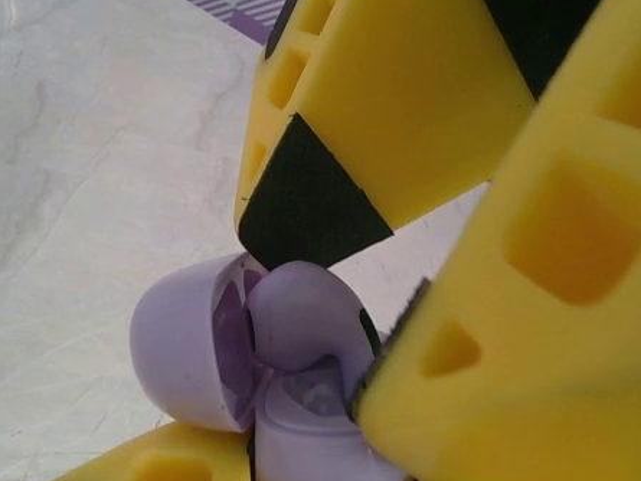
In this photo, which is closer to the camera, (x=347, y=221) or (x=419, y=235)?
(x=347, y=221)

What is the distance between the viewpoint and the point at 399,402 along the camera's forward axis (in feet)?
0.169

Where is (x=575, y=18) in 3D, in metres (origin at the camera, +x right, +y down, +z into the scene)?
(0.046, -0.040, 0.098)

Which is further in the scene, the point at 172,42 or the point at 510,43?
the point at 172,42

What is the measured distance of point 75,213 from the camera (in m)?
0.367

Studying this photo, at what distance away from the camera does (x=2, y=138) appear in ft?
1.250

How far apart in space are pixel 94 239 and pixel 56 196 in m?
0.041

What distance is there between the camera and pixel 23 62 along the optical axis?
1.438 ft

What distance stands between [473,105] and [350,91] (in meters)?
0.024

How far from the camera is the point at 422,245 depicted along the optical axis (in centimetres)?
49.9

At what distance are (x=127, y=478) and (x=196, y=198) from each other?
1.206ft

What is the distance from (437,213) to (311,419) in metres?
0.493

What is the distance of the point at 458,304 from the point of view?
0.159 ft

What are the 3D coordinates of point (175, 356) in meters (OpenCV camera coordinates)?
(-0.017, 0.014, 0.068)

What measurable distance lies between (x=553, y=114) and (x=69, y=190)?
38.0 cm

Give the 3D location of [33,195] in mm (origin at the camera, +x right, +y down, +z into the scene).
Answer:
(-183, -29, 362)

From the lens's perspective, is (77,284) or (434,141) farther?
(77,284)

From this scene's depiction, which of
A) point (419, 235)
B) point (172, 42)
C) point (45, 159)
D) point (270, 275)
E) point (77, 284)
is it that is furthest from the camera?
point (172, 42)

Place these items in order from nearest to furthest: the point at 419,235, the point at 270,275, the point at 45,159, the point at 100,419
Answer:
the point at 270,275
the point at 100,419
the point at 45,159
the point at 419,235

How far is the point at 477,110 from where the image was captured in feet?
0.319

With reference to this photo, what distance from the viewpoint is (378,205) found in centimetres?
9.6

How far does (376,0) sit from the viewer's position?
8.2 cm

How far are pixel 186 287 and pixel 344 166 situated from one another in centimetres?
3.3
